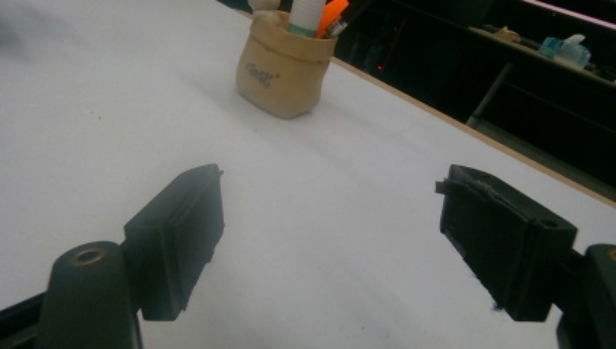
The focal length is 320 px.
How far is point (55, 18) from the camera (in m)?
0.339
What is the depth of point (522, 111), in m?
1.412
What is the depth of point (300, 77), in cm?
27.6
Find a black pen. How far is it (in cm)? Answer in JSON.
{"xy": [336, 26], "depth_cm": 27.1}
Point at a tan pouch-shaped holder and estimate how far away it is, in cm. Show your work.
Location: (284, 64)
Edges: (242, 51), (321, 78)
Span in pixels = sqrt((321 - 242)^2 + (78 - 51)^2) = 83 px
Actual span ≈ 7.6 cm
Depth = focal length * actual span / span in pixels = 320 * 7.6 / 83 = 29.3 cm
